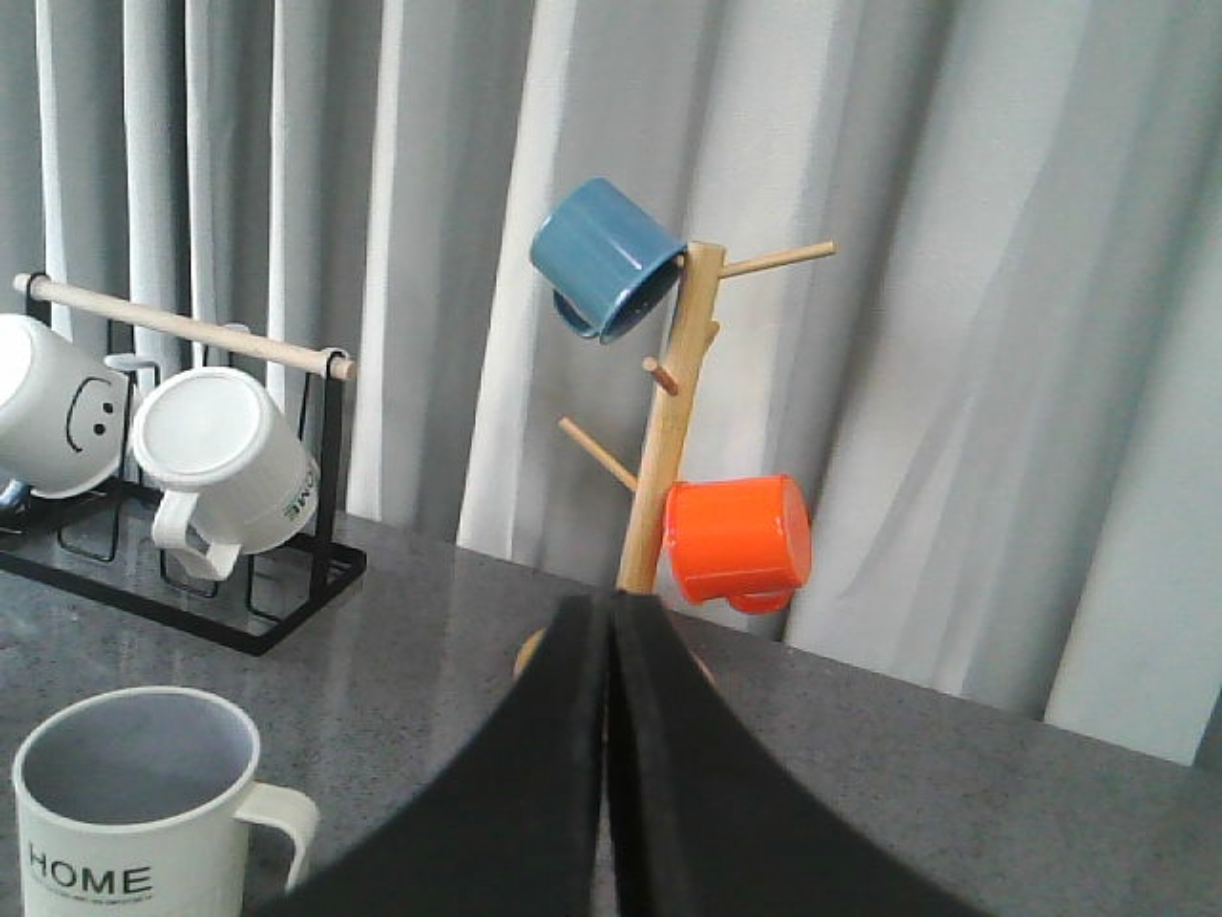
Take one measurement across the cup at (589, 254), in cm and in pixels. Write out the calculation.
Real size: about 8.1 cm
Endpoints: (547, 220), (654, 307)
Size in pixels = sqrt((654 - 547)^2 + (307 - 220)^2) = 138 px
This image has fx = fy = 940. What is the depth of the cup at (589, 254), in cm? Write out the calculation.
Distance = focal length * real size / size in pixels = 940 * 8.1 / 138 = 55.2 cm
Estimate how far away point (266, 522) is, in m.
0.566
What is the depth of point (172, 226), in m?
0.765
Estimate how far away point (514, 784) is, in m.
0.073
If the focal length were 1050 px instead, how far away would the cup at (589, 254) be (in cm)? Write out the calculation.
Distance = focal length * real size / size in pixels = 1050 * 8.1 / 138 = 61.6 cm
